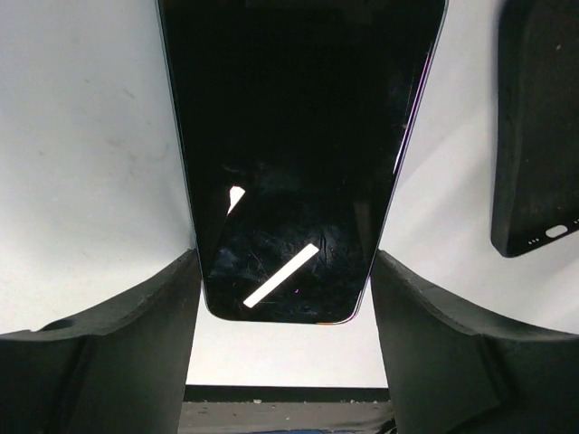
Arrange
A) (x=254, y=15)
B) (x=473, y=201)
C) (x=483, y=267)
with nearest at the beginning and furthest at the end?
1. (x=254, y=15)
2. (x=473, y=201)
3. (x=483, y=267)

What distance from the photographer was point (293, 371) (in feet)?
0.831

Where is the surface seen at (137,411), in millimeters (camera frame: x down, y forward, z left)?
(46, 85, 37)

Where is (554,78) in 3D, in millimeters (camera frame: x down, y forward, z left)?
(-54, 134, -100)

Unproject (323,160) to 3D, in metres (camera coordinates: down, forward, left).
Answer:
(-0.019, 0.113, -0.010)

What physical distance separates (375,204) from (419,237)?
0.072 meters

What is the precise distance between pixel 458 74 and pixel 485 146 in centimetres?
4.2

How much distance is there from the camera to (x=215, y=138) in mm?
108

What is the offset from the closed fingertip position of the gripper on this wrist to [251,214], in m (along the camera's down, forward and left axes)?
(-0.020, -0.023, 0.013)

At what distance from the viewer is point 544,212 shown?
197 millimetres

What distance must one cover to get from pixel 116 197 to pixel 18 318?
7.8 cm

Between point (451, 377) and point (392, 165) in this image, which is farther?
point (392, 165)

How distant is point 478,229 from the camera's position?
0.195m

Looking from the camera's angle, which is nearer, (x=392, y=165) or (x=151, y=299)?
(x=151, y=299)

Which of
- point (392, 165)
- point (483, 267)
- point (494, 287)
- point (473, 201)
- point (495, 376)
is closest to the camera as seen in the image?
point (495, 376)

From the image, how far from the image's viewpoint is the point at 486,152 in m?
0.157

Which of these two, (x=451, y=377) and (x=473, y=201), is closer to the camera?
(x=451, y=377)

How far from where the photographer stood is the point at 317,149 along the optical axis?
11.1cm

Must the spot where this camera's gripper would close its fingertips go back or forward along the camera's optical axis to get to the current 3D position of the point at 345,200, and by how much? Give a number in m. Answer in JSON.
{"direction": "back", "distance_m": 0.025}

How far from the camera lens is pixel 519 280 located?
0.831ft

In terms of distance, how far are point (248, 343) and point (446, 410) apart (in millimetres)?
148

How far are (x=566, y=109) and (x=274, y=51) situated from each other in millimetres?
133

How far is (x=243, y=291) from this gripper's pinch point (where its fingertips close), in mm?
23

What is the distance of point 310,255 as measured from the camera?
139 mm

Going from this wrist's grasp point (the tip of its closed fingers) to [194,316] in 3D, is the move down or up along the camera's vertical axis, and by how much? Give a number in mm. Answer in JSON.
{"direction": "down", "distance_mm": 19}

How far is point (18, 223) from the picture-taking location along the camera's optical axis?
0.392ft

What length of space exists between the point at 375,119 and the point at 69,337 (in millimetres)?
93
